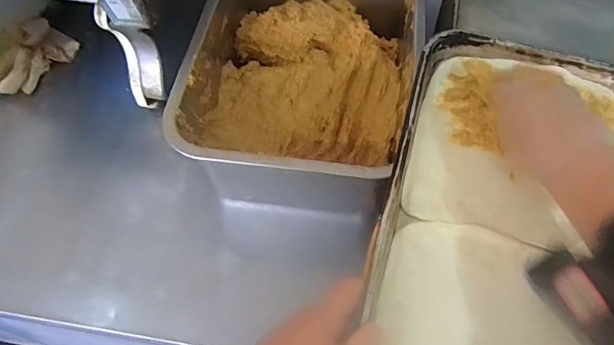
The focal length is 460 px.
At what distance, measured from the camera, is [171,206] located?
0.601 metres

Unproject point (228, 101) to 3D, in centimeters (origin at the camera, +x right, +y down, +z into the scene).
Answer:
(-9.8, -9.1, 59.0)

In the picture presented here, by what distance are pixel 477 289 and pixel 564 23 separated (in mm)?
376

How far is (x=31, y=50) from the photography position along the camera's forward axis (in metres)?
0.691

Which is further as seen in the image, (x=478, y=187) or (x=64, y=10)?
(x=64, y=10)

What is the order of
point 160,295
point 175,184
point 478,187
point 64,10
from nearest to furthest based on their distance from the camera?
point 478,187 < point 160,295 < point 175,184 < point 64,10

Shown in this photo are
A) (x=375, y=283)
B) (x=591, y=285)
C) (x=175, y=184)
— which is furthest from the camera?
(x=175, y=184)

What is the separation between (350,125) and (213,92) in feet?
0.577

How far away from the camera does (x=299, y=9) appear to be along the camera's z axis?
598mm

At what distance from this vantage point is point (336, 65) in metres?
0.592

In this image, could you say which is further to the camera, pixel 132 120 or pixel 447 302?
pixel 132 120

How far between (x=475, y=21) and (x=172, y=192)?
1.432ft

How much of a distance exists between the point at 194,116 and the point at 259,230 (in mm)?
160

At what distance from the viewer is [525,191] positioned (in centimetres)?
37.4

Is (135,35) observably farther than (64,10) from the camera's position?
No

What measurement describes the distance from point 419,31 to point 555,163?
0.272 metres

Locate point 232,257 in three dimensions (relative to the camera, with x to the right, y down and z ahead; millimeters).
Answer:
(-88, 100, 564)

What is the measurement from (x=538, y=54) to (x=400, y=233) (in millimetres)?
237

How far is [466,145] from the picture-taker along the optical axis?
1.330 feet

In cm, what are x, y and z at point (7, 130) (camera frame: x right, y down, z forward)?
(-40.9, -6.0, 66.1)

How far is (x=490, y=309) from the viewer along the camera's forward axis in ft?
1.123

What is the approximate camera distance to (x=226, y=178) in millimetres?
588

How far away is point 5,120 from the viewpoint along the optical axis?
26.15 inches
